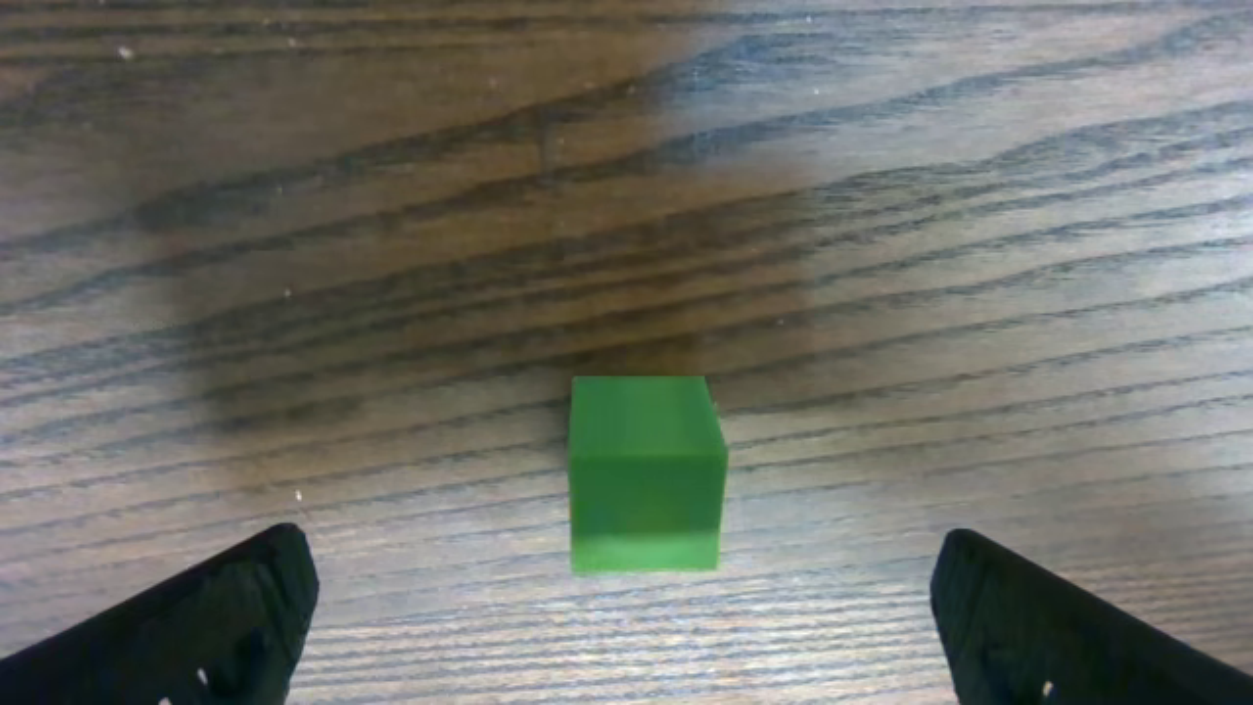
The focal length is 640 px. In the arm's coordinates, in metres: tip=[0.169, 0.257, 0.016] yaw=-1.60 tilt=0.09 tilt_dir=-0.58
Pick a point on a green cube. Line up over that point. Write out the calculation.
Green cube: at (647, 476)
Spot straight below the gripper: (623, 521)
Error right in the picture ≈ 0.004 m
Error up in the picture ≈ 0.009 m
Picture right, in the arm's axes = (cos(yaw), sin(yaw)) = (cos(-1.60), sin(-1.60)) = (-0.029, -1.000)
Picture up, in the arm's axes = (-sin(yaw), cos(yaw)) = (1.000, -0.029)
Move = error right · picture right + error up · picture up = 0.004 · (-0.029, -1.000) + 0.009 · (1.000, -0.029) = (0.009, -0.004) m
New position = tip + move = (0.169, 0.257) + (0.009, -0.004) = (0.178, 0.253) m
Length of the move = √(0.009² + (-0.004)²) = 0.010 m
Lined up before the move (within 0.02 m)? 0.010 < 0.02, so yes
